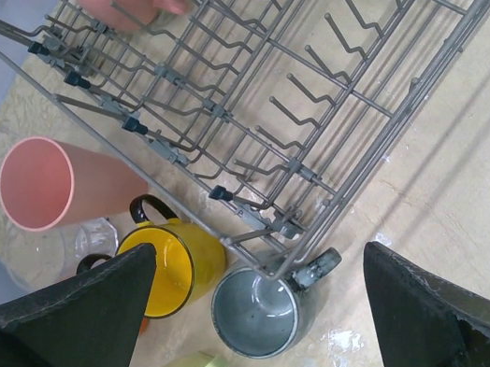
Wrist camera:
**Question:** If rows were numbered upward starting from the bottom edge, which of the pink cup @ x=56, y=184 or the grey mug @ x=262, y=317 would be in a lower-numbered row?
**Answer:** the grey mug

**Question:** Which way do you tap the grey mug @ x=262, y=317, left or right in this view, to open the gap between it and the pink cup?
**Answer:** right

**Question:** With x increasing rightward, is the step dx from the image centre to the pink cup positive?
**Answer:** no

**Question:** If you convert top-origin pixel y to y-up coordinates using y' = height - y, which has the larger y', the pink cup or the yellow mug @ x=190, y=256?
**Answer:** the pink cup

